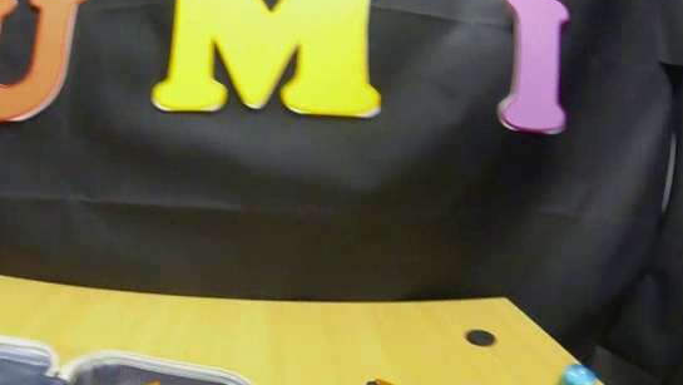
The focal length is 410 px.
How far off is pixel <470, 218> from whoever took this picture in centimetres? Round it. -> 62 centimeters
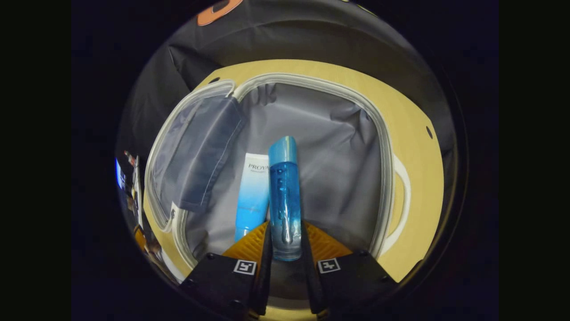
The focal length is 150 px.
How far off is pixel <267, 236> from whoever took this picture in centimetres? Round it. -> 11 centimeters
